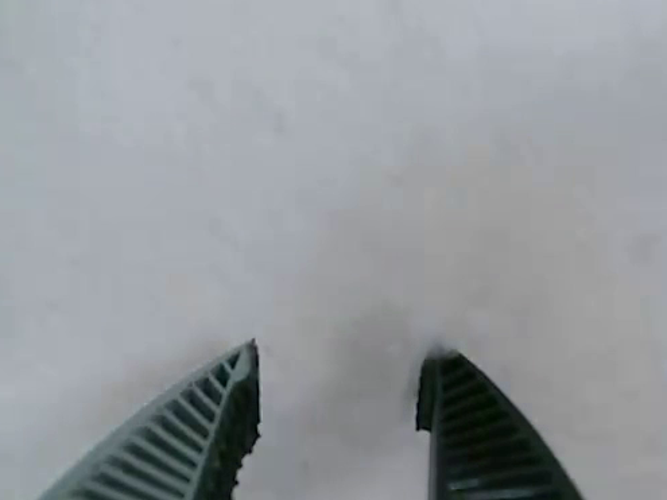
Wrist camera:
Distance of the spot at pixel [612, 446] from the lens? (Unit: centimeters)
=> Roughly 14.6 cm from the viewpoint.
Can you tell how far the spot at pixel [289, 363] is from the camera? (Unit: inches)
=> About 5.4 in.
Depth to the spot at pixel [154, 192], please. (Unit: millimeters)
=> Somewhere near 125 mm.
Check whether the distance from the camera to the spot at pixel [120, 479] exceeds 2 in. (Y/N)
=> Y
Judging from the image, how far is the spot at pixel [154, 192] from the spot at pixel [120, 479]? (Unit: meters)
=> I'd say 0.059 m.
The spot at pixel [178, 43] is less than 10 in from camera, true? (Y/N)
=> Y
